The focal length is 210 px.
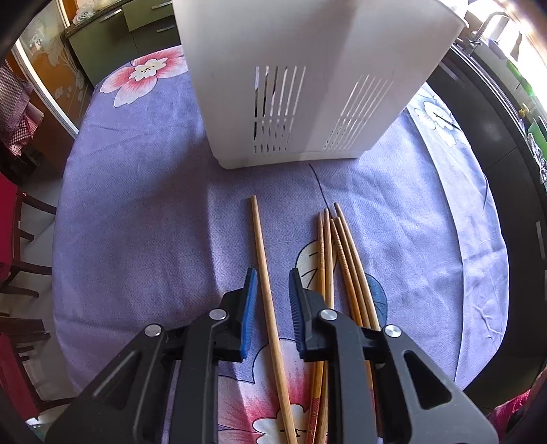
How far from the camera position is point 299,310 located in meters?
0.084

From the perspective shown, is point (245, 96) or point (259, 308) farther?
point (259, 308)

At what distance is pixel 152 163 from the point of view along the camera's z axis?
16.1 cm

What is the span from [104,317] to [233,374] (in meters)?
0.114

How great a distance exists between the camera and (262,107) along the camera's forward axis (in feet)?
0.330

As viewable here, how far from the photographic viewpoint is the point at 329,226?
0.153 meters

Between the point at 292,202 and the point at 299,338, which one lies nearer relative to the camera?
the point at 299,338

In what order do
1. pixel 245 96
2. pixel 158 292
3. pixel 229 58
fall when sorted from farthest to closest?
1. pixel 158 292
2. pixel 245 96
3. pixel 229 58

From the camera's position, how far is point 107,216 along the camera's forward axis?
14.4 cm

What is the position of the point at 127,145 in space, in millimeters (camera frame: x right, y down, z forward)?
(-146, -79, 165)

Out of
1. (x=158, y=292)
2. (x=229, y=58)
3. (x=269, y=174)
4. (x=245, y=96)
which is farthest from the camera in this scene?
(x=269, y=174)

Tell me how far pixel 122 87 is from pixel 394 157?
361mm

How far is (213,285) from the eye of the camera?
0.136 metres

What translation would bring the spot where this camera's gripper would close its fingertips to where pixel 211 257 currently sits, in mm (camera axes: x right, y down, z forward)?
(-42, -12, 11)

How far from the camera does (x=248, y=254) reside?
14.5 cm

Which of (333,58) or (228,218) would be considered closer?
(333,58)

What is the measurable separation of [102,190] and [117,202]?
2.8cm

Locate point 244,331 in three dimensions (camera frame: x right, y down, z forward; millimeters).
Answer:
(-11, 41, 72)

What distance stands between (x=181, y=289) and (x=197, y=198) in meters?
0.069

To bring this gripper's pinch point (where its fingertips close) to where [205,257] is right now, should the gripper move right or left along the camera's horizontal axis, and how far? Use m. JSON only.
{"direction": "left", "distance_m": 0.046}

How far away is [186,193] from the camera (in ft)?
0.507

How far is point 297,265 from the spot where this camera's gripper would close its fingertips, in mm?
25

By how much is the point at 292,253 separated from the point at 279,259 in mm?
10

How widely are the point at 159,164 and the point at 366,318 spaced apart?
0.683ft

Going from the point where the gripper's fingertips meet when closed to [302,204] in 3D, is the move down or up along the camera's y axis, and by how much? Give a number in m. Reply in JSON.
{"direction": "up", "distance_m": 0.049}

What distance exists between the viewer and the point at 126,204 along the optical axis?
14.8 cm

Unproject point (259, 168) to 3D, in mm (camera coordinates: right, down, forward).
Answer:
(-10, -44, 163)
